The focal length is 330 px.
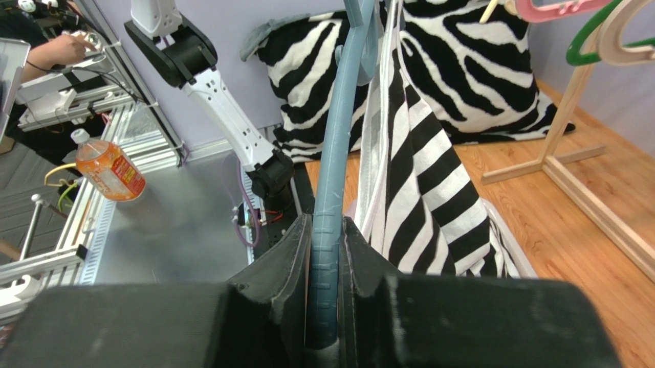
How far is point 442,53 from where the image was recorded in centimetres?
71.7

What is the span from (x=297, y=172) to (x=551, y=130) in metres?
0.555

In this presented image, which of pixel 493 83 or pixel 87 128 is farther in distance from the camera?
pixel 87 128

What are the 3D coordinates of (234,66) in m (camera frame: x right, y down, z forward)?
(-0.222, -0.289, 0.818)

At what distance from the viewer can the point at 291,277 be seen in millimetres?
80

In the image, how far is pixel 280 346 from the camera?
6.0 centimetres

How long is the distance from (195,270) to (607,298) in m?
0.738

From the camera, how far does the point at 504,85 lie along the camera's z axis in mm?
732

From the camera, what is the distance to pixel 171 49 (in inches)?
21.39

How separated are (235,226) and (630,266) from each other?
0.741 meters

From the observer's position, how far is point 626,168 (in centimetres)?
68.1

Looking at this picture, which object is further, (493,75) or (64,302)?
(493,75)

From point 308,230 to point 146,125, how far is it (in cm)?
115.4

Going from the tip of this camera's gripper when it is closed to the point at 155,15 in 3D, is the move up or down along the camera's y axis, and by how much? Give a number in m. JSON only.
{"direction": "up", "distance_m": 0.277}

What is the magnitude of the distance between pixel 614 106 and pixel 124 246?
1.169 metres

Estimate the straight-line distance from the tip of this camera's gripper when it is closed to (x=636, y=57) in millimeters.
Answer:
342

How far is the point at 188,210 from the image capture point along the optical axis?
0.804 meters

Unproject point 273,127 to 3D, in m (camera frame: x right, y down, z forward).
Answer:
(-0.147, -0.161, 0.963)

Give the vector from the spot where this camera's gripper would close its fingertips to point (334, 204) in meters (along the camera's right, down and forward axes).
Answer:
(0.005, -0.009, -0.025)

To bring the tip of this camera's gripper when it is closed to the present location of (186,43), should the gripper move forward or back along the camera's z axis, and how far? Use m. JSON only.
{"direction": "forward", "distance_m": 0.408}

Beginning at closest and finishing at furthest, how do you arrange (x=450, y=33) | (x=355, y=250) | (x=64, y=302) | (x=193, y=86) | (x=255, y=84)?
1. (x=64, y=302)
2. (x=355, y=250)
3. (x=193, y=86)
4. (x=450, y=33)
5. (x=255, y=84)

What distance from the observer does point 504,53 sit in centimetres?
73.0

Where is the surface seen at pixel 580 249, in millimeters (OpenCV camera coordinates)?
(459, 118, 582)

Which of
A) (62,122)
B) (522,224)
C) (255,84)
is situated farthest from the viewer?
(62,122)

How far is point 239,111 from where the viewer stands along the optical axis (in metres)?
0.610

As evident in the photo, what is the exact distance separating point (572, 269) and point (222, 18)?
2.799ft

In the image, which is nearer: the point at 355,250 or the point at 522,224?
the point at 355,250
